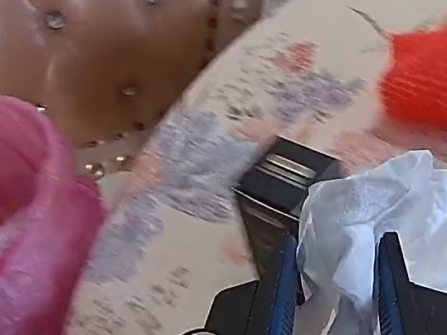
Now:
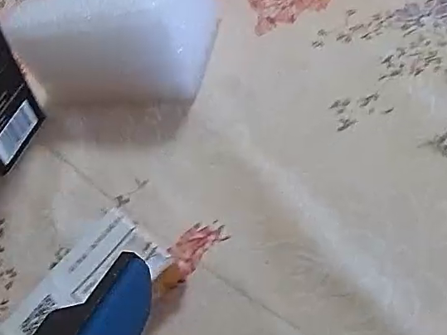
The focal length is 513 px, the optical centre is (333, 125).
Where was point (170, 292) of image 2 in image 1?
out of view
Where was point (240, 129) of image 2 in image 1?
out of view
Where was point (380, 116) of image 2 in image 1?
out of view
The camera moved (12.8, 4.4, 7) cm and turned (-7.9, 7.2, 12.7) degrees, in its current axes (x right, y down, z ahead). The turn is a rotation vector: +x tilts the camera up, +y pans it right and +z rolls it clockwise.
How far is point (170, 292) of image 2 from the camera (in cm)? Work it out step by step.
In image 1: out of view, so can't triangulate
Depth ≈ 16.1 cm
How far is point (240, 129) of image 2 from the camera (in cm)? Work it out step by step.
In image 1: out of view, so can't triangulate
Depth ≈ 20.7 cm
